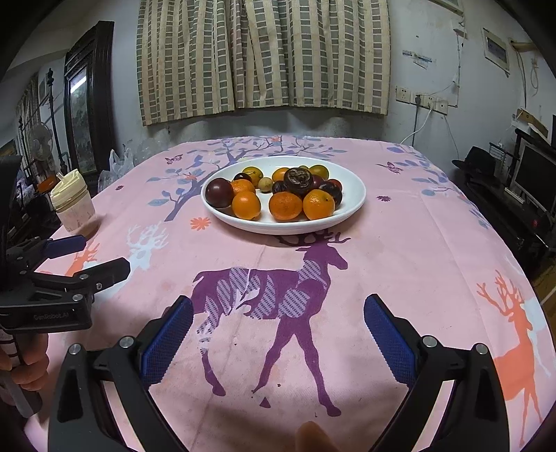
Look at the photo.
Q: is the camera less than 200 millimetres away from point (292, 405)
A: yes
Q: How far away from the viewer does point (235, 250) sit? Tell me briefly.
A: Somewhere near 244 millimetres.
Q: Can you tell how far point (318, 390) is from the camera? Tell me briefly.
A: 122 millimetres or so.
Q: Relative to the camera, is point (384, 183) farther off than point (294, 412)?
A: yes
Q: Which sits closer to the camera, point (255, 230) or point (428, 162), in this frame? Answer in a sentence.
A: It looks like point (255, 230) is nearer.
